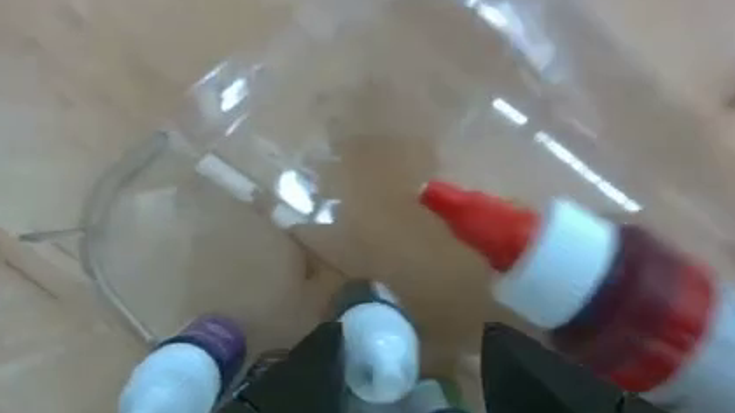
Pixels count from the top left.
<question>If a pointer moved straight across the picture from right to left, would it pass the white-capped bottle at <382, 340> before the white cap at <545, 287>?</question>
<answer>No</answer>
<question>If you counted objects on each side of the photo's vertical midline, which side's count, right or left, would leave out the white cap at <545, 287>?</question>
<answer>Left</answer>
